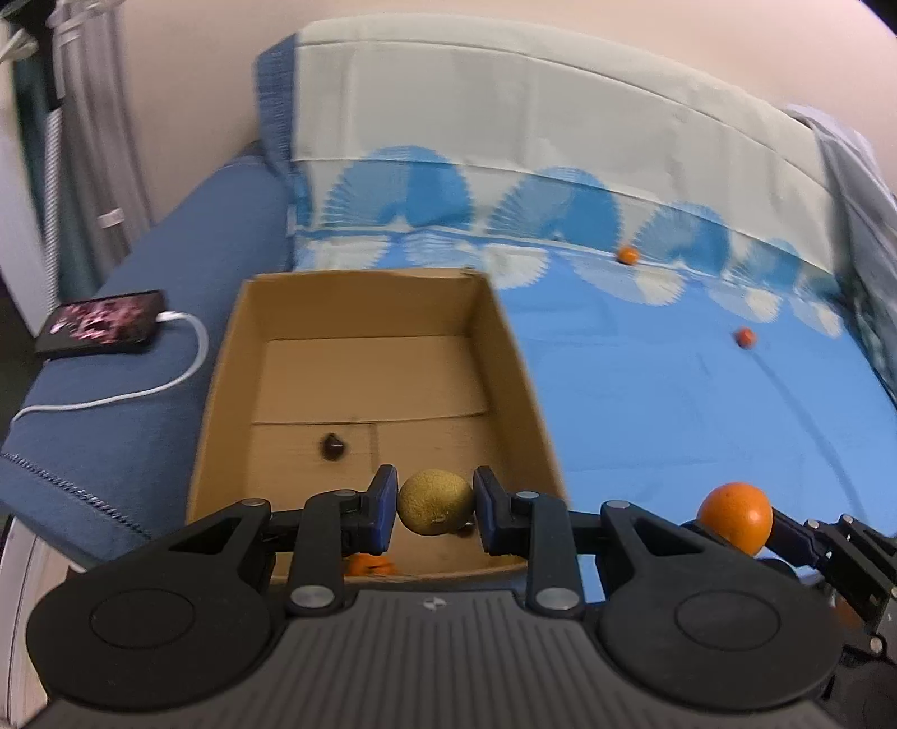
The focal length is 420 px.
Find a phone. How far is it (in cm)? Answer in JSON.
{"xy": [107, 325], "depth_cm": 30.2}
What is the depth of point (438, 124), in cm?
60.2
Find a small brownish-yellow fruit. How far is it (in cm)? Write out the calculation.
Position in the image: (434, 499)
Edges: (435, 469), (435, 535)
Apparent size = 535 - 469 = 66 px
True size ≈ 2.2 cm
Distance = focal length * true size / apparent size = 420 * 2.2 / 66 = 14.0 cm
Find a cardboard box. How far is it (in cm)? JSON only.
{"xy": [400, 363], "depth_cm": 49.8}
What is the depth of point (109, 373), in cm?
28.4
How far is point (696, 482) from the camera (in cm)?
43.5
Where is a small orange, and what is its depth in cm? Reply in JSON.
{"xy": [736, 510], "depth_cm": 13.6}
